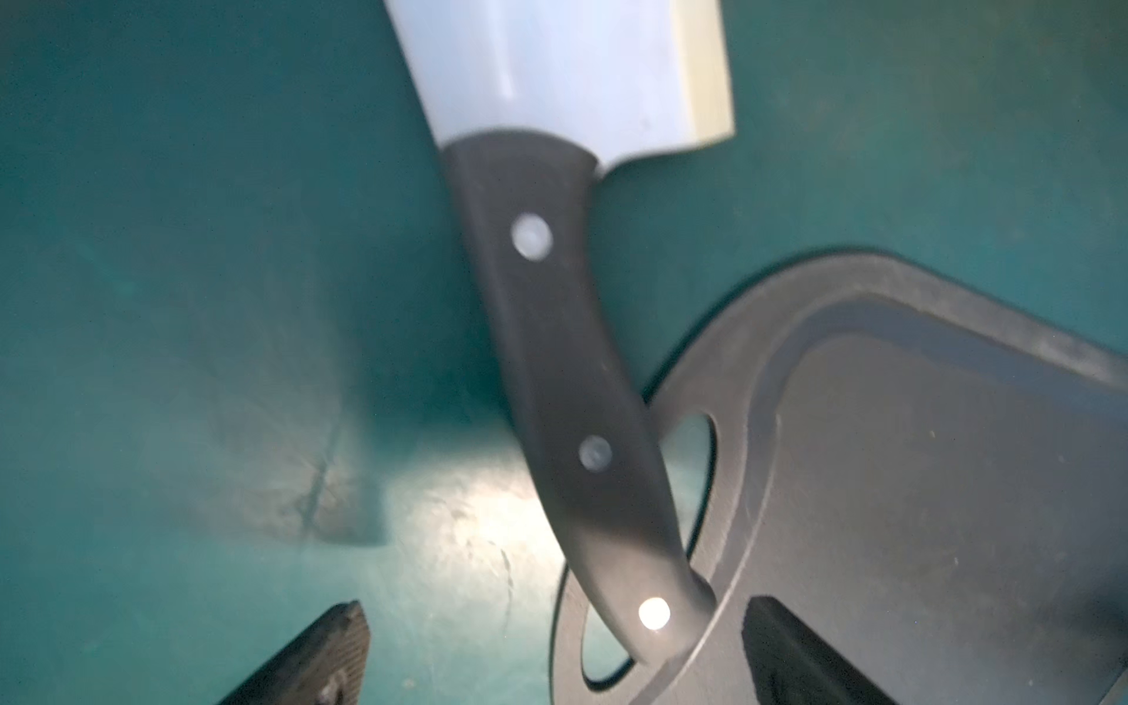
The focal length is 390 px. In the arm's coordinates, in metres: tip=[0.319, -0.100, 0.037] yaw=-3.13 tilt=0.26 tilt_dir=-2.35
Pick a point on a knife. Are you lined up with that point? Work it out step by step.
Knife: at (558, 89)
Going straight down, the gripper lands at: (542, 531)
Offset right in the image ≈ 0.003 m
Offset up in the image ≈ 0.105 m
Image right, in the arm's axes = (cos(yaw), sin(yaw)) = (cos(-3.13), sin(-3.13)) = (-1.000, -0.012)
Image up, in the arm's axes = (-sin(yaw), cos(yaw)) = (0.012, -1.000)
Move = offset right × image right + offset up × image up = 0.003 × (-1.000, -0.012) + 0.105 × (0.012, -1.000) = (-0.002, -0.105) m
Goal = tip + move = (0.319, -0.100) + (-0.002, -0.105) = (0.317, -0.205) m
Length of the move = √((-0.002)² + (-0.105)²) = 0.105 m
Lined up (within 0.02 m)? 0.105 ≥ 0.02, so no
